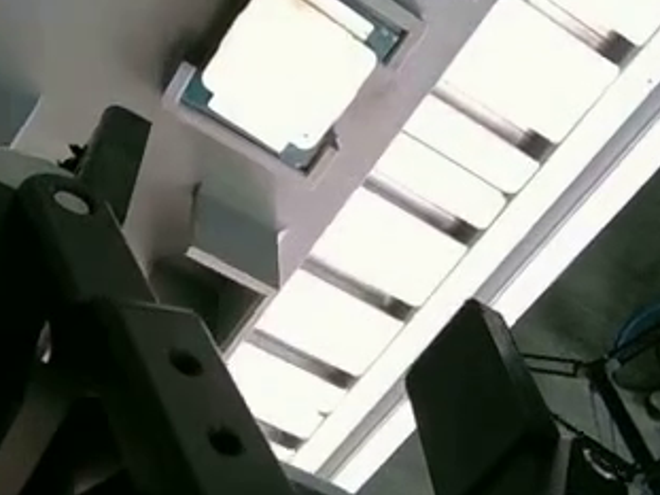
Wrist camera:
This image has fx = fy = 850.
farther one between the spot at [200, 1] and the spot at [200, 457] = spot at [200, 1]
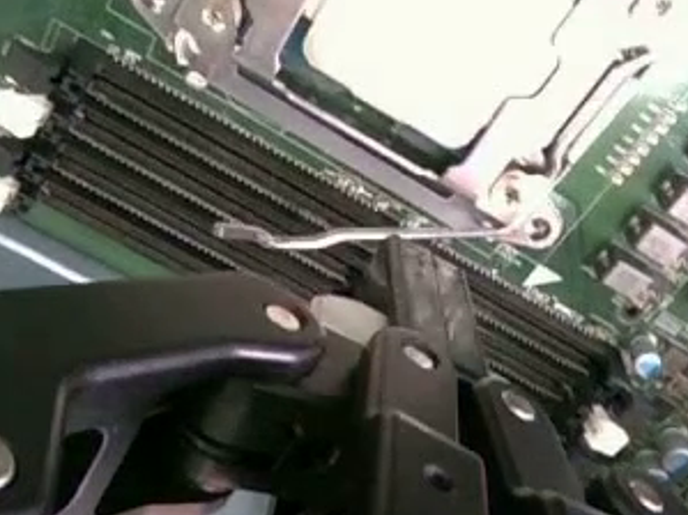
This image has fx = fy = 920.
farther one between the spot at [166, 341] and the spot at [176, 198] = spot at [176, 198]
